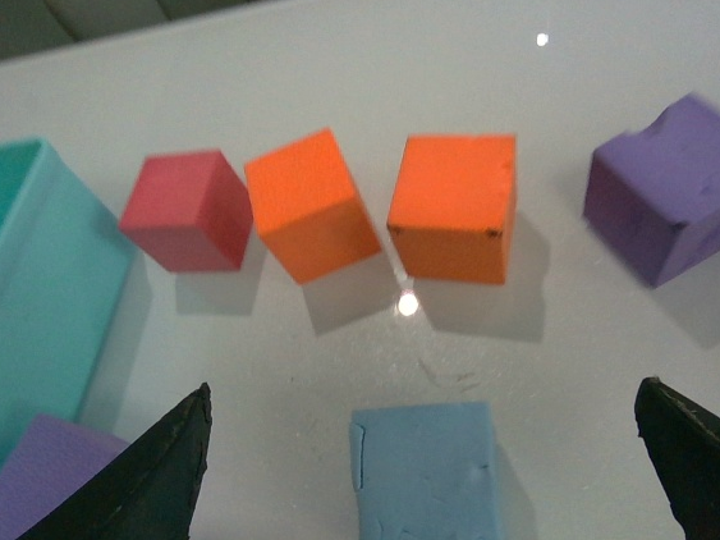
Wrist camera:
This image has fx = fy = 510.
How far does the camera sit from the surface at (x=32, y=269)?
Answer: 30.4 cm
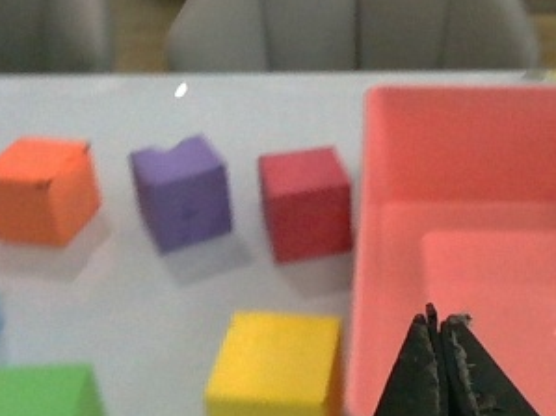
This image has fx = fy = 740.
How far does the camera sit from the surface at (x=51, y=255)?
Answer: 58.9 cm
